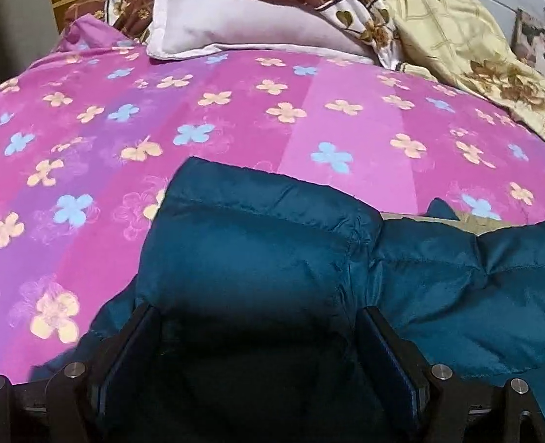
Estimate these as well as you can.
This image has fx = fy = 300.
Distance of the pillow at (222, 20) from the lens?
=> ~15.5 in
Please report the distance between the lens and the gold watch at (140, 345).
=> This photo doesn't show any gold watch.
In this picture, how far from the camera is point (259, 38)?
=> ~16.7 in
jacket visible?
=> Yes
